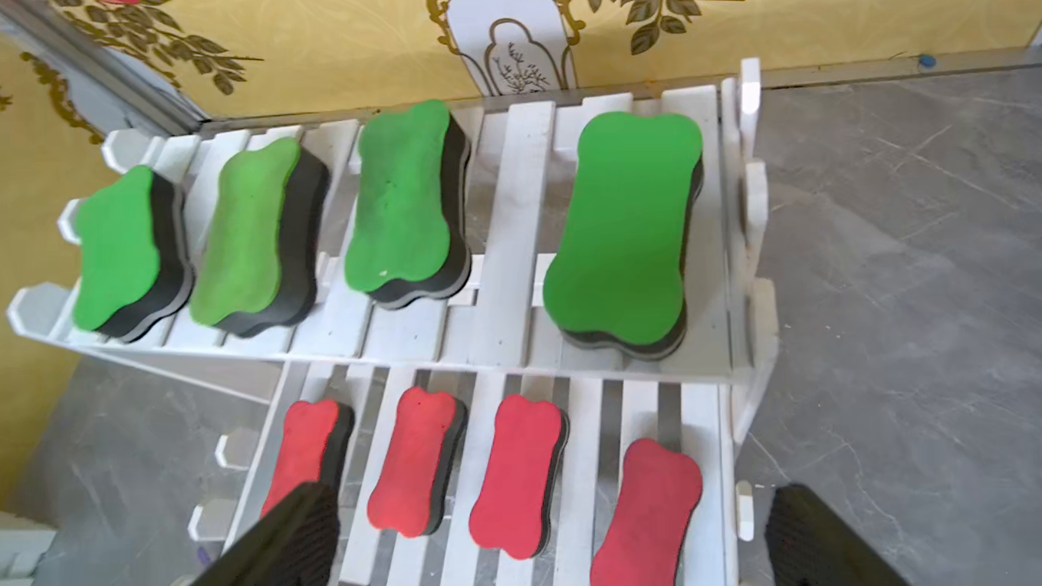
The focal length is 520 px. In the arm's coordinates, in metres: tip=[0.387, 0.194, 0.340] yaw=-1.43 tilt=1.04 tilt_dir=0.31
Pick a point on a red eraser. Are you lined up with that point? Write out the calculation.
Red eraser: pixel (636, 563)
Spot straight below the gripper: (646, 541)
Gap right in the picture: about -0.006 m
Gap up in the picture: about -0.008 m
Picture right, in the arm's axes = (cos(yaw), sin(yaw)) = (cos(-1.43), sin(-1.43)) = (0.140, -0.990)
Picture up, in the arm's axes = (-sin(yaw), cos(yaw)) = (0.990, 0.140)
Move = gap right * picture right + gap up * picture up = -0.006 * (0.140, -0.990) + (-0.008) * (0.990, 0.140) = (-0.009, 0.005) m
Goal = tip + move = (0.387, 0.194) + (-0.009, 0.005) = (0.378, 0.199) m
Distance to move = sqrt((-0.009)^2 + 0.005^2) = 0.010 m
Lined up (within 0.02 m)? 0.010 < 0.02, so yes
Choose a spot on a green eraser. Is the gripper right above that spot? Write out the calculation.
Green eraser: pixel (615, 275)
Spot straight below the gripper: (646, 541)
Gap right in the picture: about 0.012 m, after correcting for the viewing angle (in raw pixels, the point is left of the landing spot)
Gap up in the picture: about 0.058 m
Picture right, in the arm's axes = (cos(yaw), sin(yaw)) = (cos(-1.43), sin(-1.43)) = (0.140, -0.990)
Picture up, in the arm's axes = (-sin(yaw), cos(yaw)) = (0.990, 0.140)
Move = gap right * picture right + gap up * picture up = 0.012 * (0.140, -0.990) + 0.058 * (0.990, 0.140) = (0.059, -0.004) m
Goal = tip + move = (0.387, 0.194) + (0.059, -0.004) = (0.446, 0.190) m
Distance to move = sqrt(0.059^2 + (-0.004)^2) = 0.059 m
Lined up (within 0.02 m)? 0.059 >= 0.02, so no
